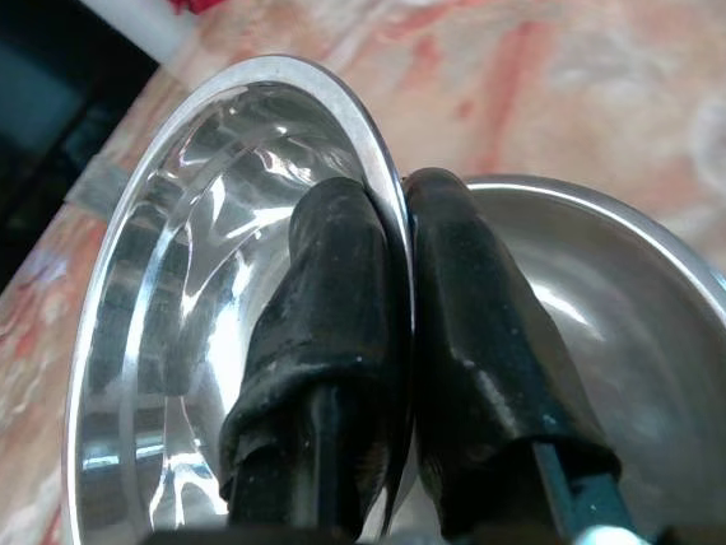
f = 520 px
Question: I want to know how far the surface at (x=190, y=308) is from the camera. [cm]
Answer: 17.6 centimeters

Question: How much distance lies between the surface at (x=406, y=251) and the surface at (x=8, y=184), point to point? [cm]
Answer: 110.8 centimeters

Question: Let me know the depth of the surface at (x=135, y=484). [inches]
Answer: 6.4 inches

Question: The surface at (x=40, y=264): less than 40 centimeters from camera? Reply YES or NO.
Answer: NO

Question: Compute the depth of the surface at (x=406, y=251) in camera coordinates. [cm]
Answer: 7.4 centimeters

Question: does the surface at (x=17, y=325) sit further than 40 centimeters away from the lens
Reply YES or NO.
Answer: YES

